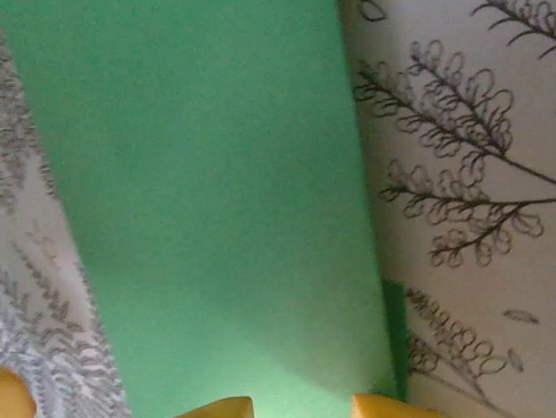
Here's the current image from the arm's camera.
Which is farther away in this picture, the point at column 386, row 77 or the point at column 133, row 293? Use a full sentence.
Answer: For the point at column 386, row 77 versus the point at column 133, row 293, the deeper object is the point at column 133, row 293.
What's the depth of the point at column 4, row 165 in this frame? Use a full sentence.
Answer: The point at column 4, row 165 appears at a camera distance of 17.1 cm.
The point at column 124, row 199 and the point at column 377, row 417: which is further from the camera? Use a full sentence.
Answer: Between the point at column 377, row 417 and the point at column 124, row 199, the one that lies farther from the camera is the point at column 124, row 199.
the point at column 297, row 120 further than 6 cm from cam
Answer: yes
